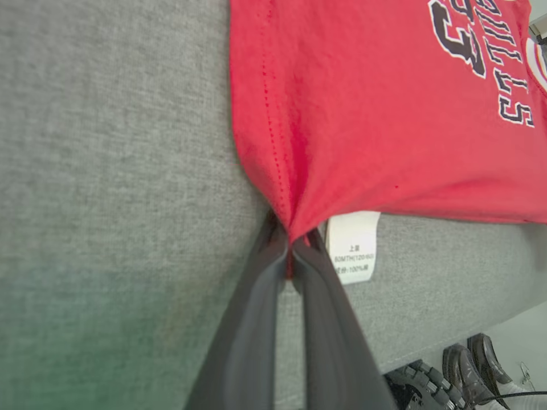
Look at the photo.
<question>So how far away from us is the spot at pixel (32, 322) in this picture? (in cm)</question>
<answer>6.4 centimeters.</answer>
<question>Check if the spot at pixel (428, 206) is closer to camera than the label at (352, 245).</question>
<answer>No.</answer>
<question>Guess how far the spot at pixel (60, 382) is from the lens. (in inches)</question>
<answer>2.7 inches.</answer>
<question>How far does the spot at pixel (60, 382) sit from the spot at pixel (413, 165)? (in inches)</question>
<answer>6.0 inches.</answer>
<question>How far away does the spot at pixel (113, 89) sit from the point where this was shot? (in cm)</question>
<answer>7.3 centimeters.</answer>
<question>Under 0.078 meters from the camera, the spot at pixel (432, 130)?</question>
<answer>No.</answer>
